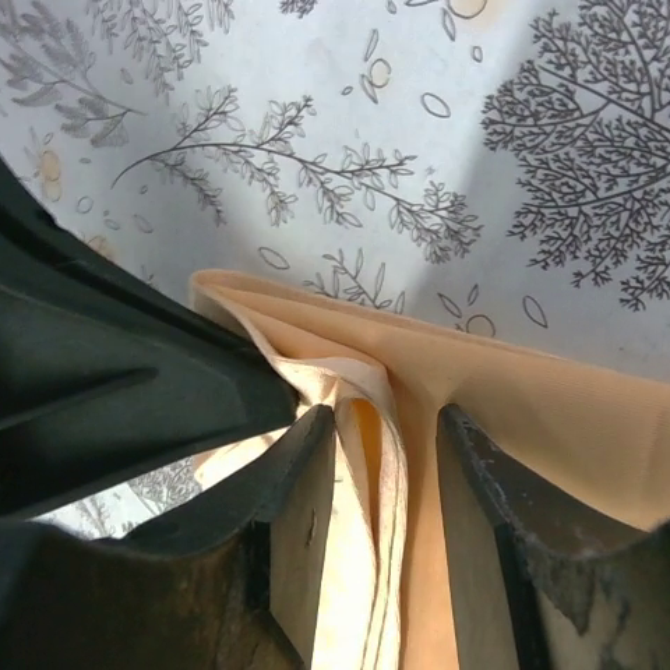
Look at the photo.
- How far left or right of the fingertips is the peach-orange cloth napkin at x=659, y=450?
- right: 2.3 inches
